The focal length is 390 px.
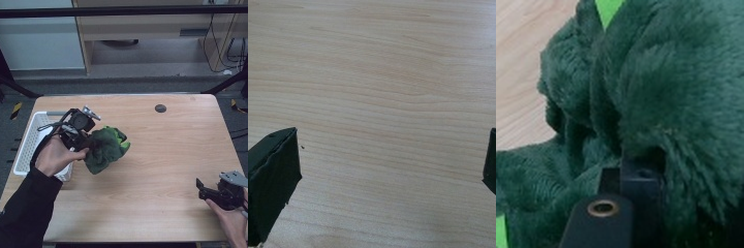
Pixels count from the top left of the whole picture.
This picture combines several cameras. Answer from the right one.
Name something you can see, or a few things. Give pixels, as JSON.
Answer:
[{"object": "plush toy", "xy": [691, 91]}]

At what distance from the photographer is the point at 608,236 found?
6.6 centimetres

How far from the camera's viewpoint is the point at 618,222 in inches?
2.72

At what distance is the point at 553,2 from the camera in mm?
340

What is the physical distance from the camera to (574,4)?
13.28 inches

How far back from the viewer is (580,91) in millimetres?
130

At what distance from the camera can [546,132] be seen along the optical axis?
311mm
